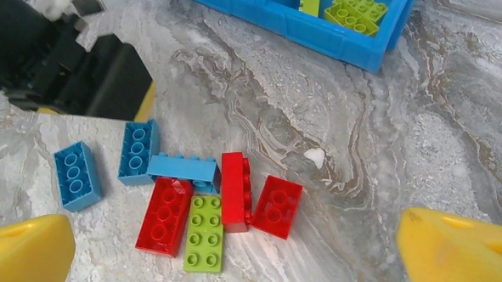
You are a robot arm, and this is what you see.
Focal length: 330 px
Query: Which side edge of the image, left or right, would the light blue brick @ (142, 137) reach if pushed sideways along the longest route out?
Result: right
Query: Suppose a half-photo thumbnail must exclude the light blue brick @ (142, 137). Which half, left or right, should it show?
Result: right
